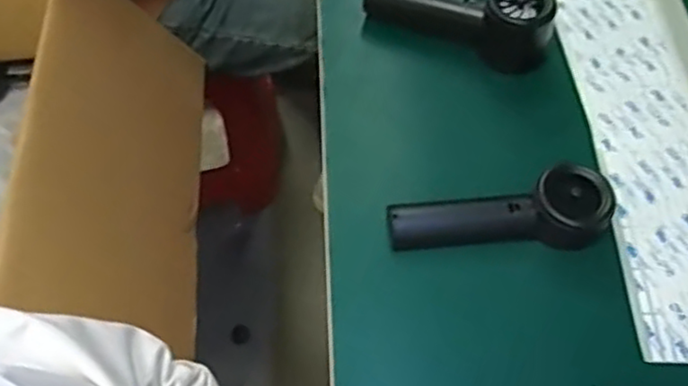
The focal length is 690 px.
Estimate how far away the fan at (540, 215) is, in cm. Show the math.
Edge pixels: (388, 207), (615, 207)
Physical size ≈ 16.4 cm
Size in the image = 615 - 388 = 227 px
Distance from the camera = focal length × physical size / size in the image = 690 × 16.4 / 227 = 49.9 cm
